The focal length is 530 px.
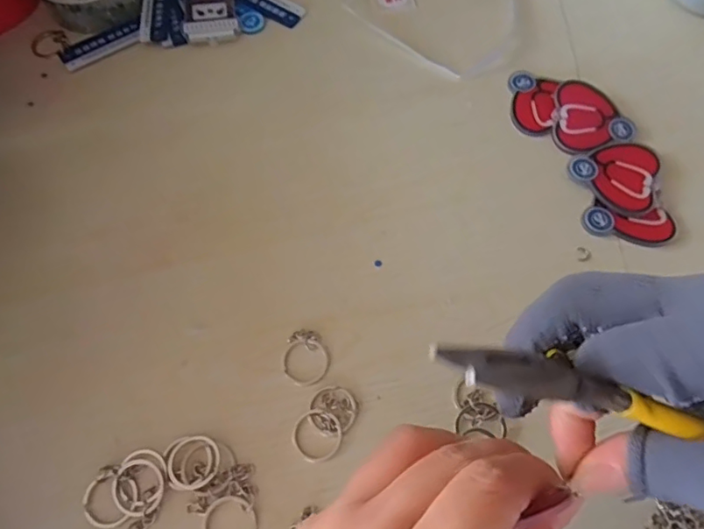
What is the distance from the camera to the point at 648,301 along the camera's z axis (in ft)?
0.533

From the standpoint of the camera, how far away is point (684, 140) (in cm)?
34.0

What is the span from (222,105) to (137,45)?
0.081m

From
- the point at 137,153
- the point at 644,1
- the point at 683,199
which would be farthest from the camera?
the point at 644,1

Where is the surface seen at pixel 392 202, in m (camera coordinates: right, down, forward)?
(0.025, -0.037, 0.321)

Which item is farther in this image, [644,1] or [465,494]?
[644,1]

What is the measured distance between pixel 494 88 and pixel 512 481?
285 millimetres

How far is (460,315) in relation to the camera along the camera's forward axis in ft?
0.945

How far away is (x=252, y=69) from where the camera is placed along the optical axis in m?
0.375

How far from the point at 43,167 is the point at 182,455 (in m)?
0.212

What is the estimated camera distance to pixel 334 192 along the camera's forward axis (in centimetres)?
32.6

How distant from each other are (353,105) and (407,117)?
0.125 ft

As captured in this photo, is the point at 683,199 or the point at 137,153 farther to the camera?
the point at 137,153

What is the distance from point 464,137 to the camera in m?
0.344

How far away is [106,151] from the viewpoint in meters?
0.351

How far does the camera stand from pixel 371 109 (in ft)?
1.166

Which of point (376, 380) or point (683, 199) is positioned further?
point (683, 199)

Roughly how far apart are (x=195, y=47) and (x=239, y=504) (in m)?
0.304

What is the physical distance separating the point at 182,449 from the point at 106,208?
163 millimetres

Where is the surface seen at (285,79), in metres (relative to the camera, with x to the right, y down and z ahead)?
(-0.046, -0.130, 0.371)

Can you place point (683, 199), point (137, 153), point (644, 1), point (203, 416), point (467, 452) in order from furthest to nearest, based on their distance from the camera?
point (644, 1) → point (137, 153) → point (683, 199) → point (203, 416) → point (467, 452)

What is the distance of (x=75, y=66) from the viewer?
1.221 ft

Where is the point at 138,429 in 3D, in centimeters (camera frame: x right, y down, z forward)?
(-10.6, 8.2, 26.2)
